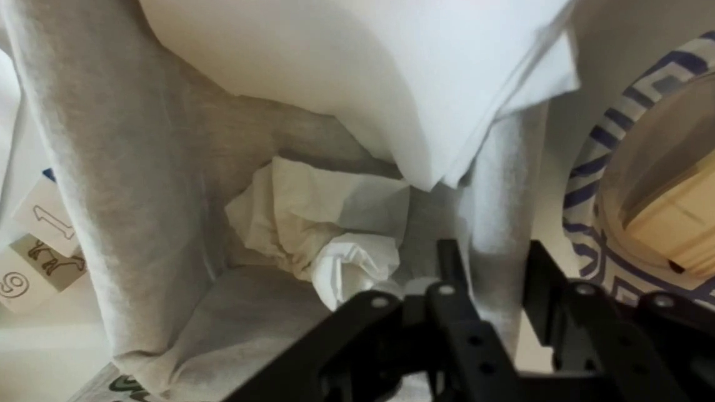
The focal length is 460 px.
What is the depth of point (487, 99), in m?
0.128
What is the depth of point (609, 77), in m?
0.209
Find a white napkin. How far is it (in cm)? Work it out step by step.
Location: (317, 217)
Edges: (304, 279), (325, 170)
Span in pixels = √((325 − 304)² + (279 − 170)²) = 111 px
Actual span ≈ 4.7 cm
Distance = focal length × actual span ÷ span in pixels = 460 × 4.7 ÷ 111 = 19.5 cm
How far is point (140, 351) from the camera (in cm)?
16.3
